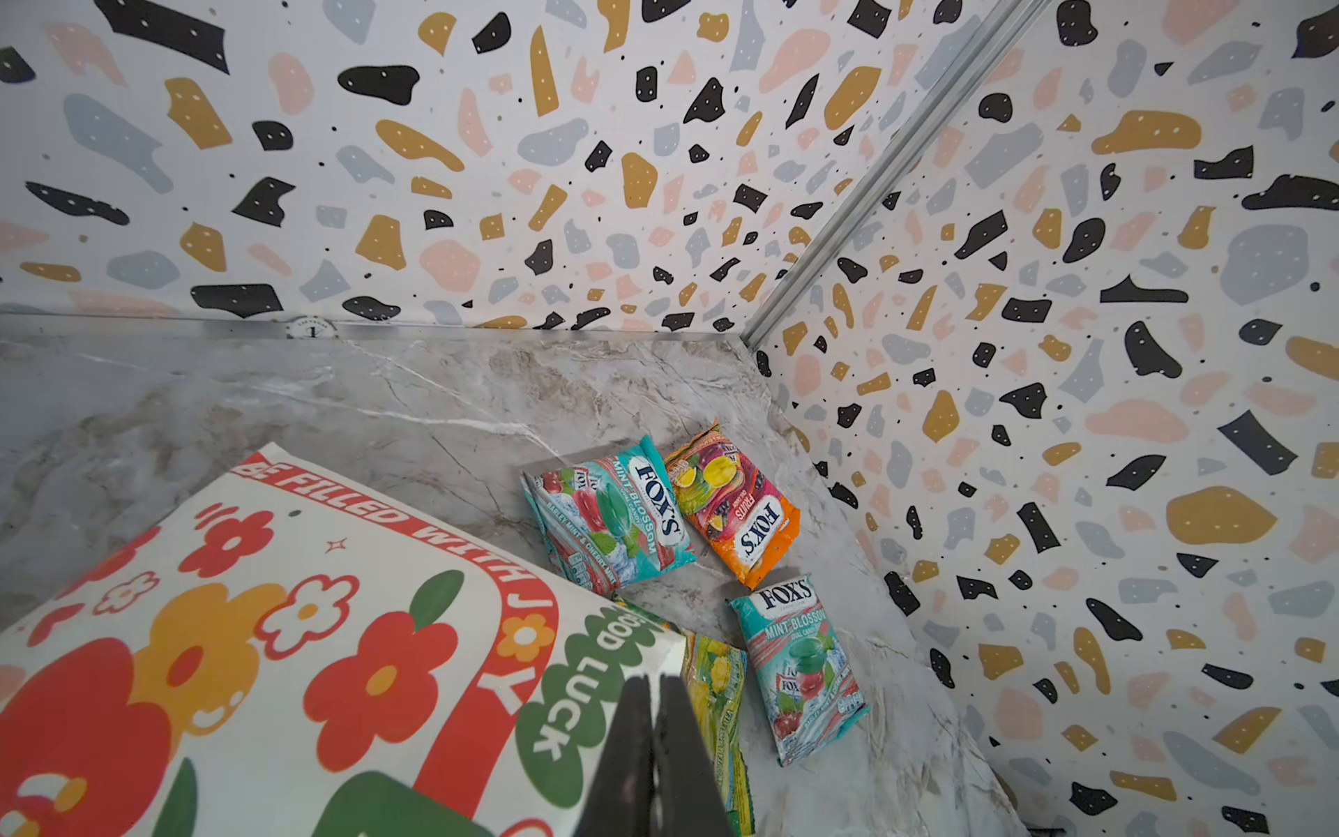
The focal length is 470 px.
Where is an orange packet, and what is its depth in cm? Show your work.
Location: (732, 501)
Opposite edges: (685, 447), (780, 558)
Size in pixels = √((780 − 685)² + (558 − 447)²) = 146 px
Real size ≈ 16.0 cm
Distance from the camera = focal length × real size / size in pixels = 470 × 16.0 / 146 = 51.5 cm
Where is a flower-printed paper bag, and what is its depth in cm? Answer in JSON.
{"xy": [309, 667], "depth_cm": 14.8}
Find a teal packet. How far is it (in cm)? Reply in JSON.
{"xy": [802, 667], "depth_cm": 46.4}
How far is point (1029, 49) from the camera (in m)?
0.503
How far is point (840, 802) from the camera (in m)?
0.444
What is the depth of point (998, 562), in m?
0.591
